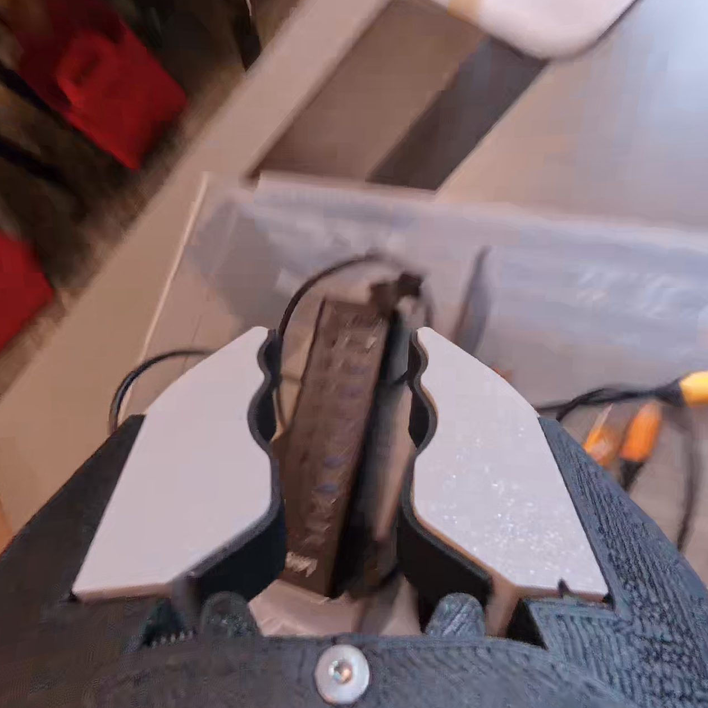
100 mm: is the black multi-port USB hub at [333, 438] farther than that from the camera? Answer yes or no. Yes.
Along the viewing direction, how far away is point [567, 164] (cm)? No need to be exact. 27 cm.
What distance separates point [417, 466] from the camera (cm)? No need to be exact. 8 cm.
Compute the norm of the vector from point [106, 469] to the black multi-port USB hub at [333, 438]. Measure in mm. 181 mm.
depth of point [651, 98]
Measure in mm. 261 mm.
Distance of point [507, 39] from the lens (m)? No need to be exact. 0.30 m.
